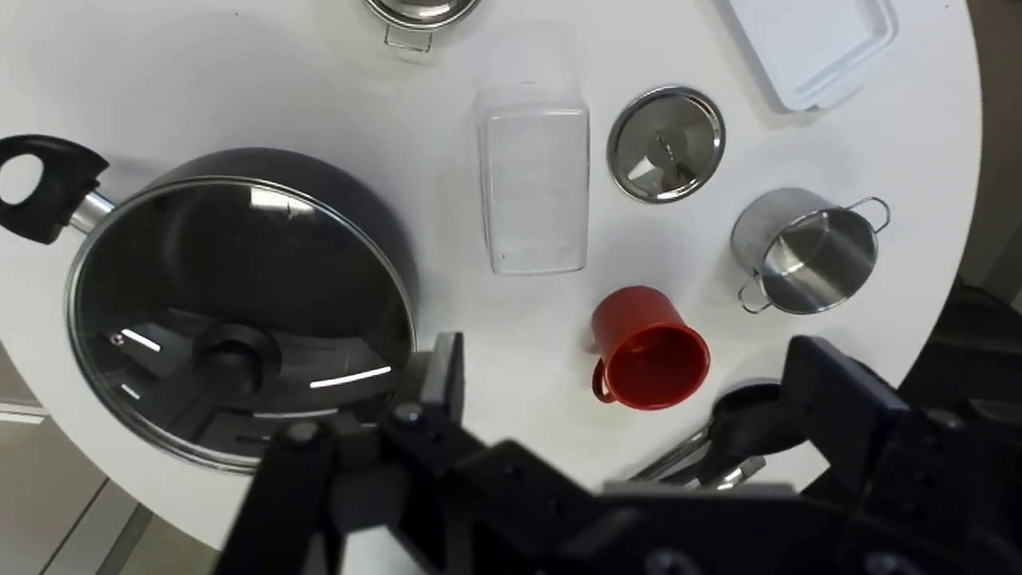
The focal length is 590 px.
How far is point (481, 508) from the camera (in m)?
0.089
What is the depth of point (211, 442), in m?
0.483
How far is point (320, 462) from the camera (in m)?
0.100
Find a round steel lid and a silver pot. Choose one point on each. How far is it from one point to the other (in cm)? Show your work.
Round steel lid: pixel (665, 146), depth ≈ 49.6 cm
Silver pot: pixel (803, 240), depth ≈ 48.1 cm
Gap in the image plane ≈ 13.6 cm
Depth gap = 49.6 − 48.1 = 1.5 cm
Distance = √(gap in the image plane² + depth gap²) = √(13.6² + 1.5²) = 13.7 cm
